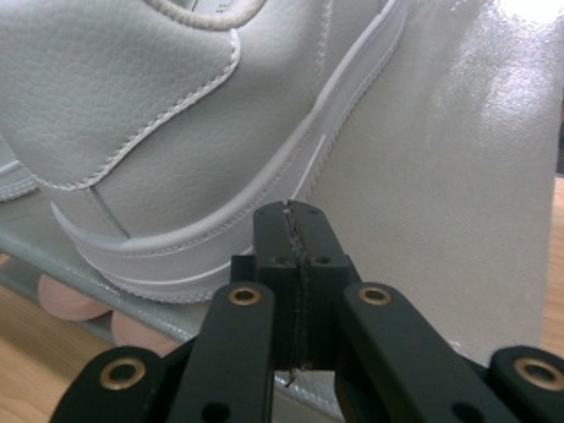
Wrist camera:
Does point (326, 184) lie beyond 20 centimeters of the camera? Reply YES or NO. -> NO
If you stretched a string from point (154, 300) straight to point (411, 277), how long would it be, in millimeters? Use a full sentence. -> The Euclidean distance from point (154, 300) to point (411, 277) measures 78 millimeters.
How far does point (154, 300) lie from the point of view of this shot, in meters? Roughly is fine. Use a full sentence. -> Point (154, 300) is at a depth of 0.12 meters.
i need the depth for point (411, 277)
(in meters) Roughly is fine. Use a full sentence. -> The distance between the lens and point (411, 277) is 0.12 meters.
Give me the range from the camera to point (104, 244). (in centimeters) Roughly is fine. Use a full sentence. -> Point (104, 244) lies at roughly 11 centimeters from the camera.
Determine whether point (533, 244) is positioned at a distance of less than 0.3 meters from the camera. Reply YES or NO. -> YES
